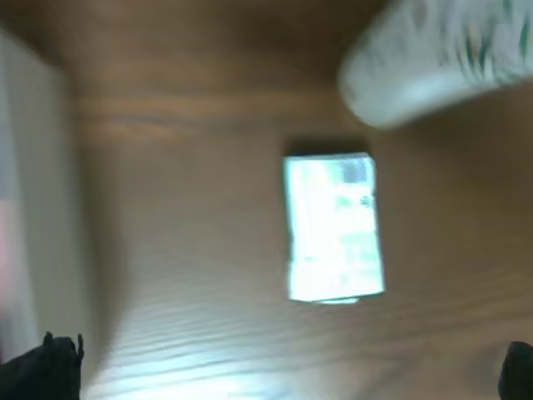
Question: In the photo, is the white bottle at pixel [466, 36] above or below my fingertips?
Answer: above

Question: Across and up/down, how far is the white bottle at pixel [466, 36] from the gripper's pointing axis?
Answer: 5.6 cm to the right, then 6.7 cm up

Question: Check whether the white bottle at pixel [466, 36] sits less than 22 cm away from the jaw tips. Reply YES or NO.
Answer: YES

